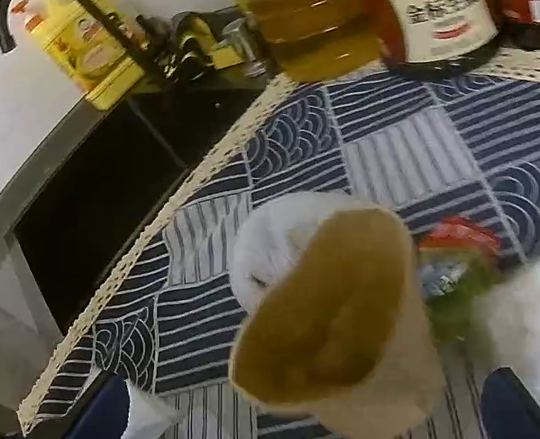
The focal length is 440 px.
Question: camera to the point at 492,223 distance pls
Give it in centimeters. No need to be exact. Number only.
Answer: 20

Question: camera to the point at 42,30 distance pls
Give it in centimeters. No need to be exact. Number only.
Answer: 62

Question: camera to the point at 393,127 distance pls
Give it in centimeters. No need to be exact. Number only.
Answer: 29

Question: camera to the point at 100,78 distance pls
Give it in centimeters. No need to be exact. Number only.
Answer: 69

